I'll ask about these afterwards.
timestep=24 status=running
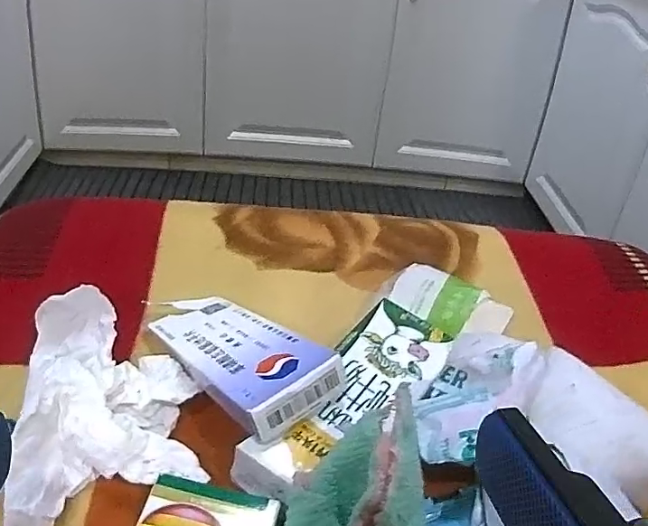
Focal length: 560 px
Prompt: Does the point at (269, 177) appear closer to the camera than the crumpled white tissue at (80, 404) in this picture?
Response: no

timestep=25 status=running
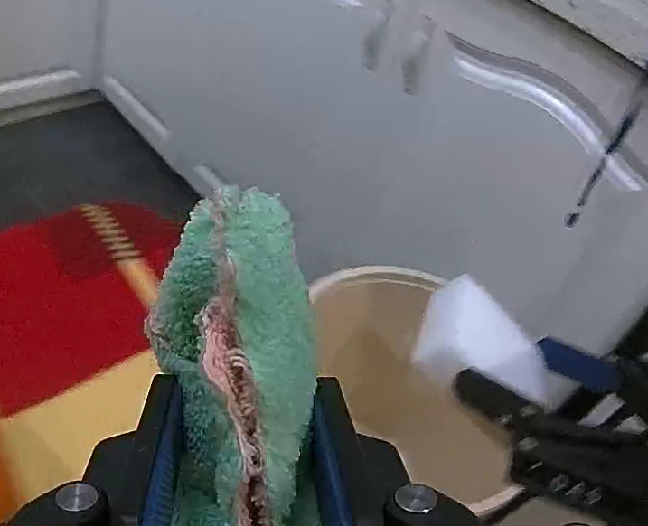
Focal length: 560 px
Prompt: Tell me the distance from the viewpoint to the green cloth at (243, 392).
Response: 4.1 in

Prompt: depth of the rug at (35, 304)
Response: 13.3 in

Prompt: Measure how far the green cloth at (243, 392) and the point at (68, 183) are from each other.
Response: 48.9 in

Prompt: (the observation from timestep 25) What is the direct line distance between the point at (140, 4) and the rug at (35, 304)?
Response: 40.3 in

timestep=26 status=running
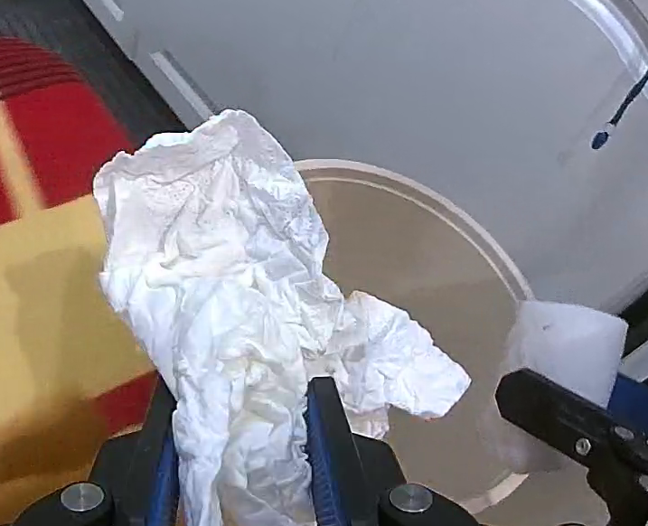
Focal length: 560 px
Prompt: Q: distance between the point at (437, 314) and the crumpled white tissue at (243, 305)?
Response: 15.3 in

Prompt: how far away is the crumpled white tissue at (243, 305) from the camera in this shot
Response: 4.4 in

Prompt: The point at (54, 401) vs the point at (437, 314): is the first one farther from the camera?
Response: no

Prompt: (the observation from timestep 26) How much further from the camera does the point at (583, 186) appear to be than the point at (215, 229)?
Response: 14.7 in

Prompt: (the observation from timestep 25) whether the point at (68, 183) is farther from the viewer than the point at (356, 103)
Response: yes

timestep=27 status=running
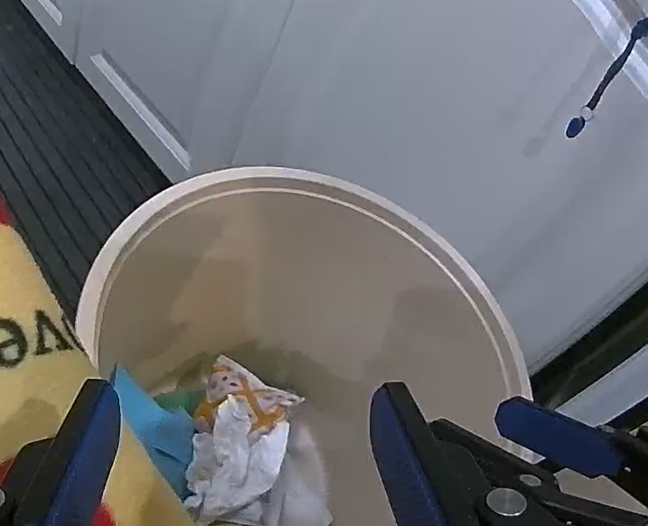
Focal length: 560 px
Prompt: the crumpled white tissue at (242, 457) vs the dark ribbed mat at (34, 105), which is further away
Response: the dark ribbed mat

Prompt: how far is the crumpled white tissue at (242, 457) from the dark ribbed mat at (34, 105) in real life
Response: 32.2 in

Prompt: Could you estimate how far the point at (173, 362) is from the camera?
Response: 17.1 in

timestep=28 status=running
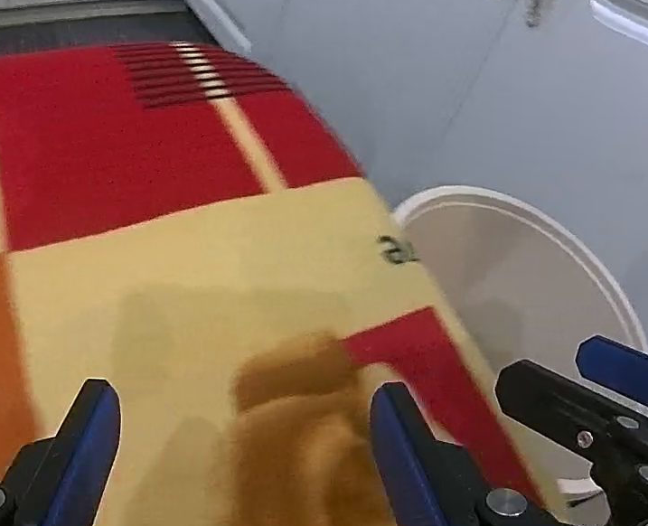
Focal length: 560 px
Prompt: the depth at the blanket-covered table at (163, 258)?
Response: 8.9 in

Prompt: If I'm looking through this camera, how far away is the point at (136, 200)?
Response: 9.5 in

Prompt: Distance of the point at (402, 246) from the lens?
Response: 11.1 in

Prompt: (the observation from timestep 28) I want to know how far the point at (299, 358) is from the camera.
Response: 8.6 in

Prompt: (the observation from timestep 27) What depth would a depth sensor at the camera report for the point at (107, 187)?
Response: 33.5 in

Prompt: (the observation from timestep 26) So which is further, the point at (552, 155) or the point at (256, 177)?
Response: the point at (552, 155)

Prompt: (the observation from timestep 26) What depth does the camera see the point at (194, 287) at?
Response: 4.5 in

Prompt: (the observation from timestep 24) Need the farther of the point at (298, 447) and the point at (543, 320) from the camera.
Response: the point at (543, 320)

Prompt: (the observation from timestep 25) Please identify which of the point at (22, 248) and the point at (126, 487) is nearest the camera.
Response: the point at (126, 487)

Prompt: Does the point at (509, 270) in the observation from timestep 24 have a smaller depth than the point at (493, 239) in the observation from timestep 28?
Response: yes

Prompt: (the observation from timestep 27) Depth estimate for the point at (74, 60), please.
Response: 36.3 in

